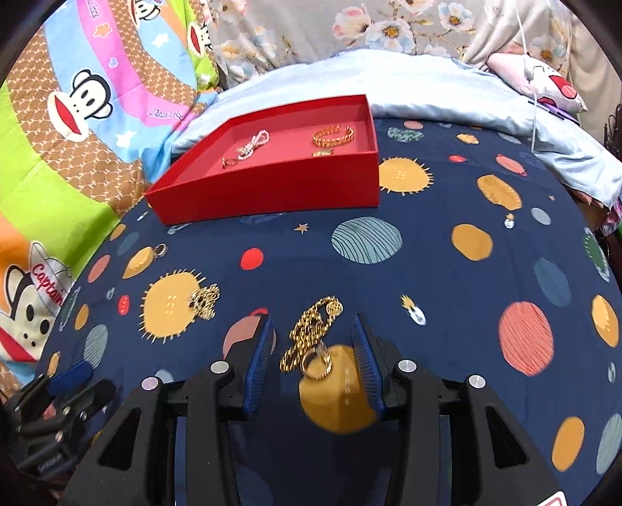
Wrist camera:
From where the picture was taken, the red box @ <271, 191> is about 190 mm away.
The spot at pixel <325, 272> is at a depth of 159 mm.
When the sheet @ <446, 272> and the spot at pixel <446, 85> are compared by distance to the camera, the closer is the sheet @ <446, 272>.
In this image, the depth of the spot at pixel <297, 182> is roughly 180 mm.
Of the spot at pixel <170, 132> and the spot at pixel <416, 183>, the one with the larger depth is the spot at pixel <170, 132>.
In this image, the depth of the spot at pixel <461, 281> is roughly 132 mm.
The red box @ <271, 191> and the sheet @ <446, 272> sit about 146 mm from each other.
